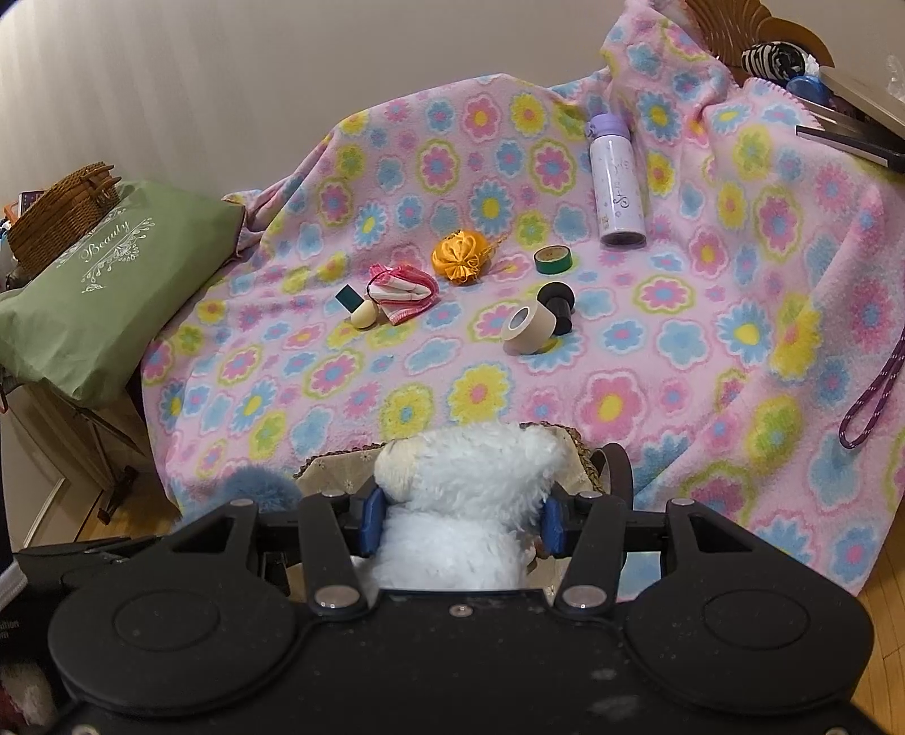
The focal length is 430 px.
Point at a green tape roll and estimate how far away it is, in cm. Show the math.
Location: (554, 259)
Edge pixels: (534, 263), (571, 256)
Size in pixels = √((571 - 534)² + (263 - 256)²) = 38 px
True size ≈ 4.7 cm
Distance = focal length · true size / size in pixels = 430 · 4.7 / 38 = 53.2 cm
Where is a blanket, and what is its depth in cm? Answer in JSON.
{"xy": [721, 348], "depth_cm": 31.5}
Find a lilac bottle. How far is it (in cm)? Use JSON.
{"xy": [620, 212], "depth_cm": 48.1}
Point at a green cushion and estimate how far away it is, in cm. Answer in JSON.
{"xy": [105, 289], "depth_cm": 43.9}
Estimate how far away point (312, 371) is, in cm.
45.9
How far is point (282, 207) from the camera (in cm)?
66.2
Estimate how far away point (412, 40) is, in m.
0.50
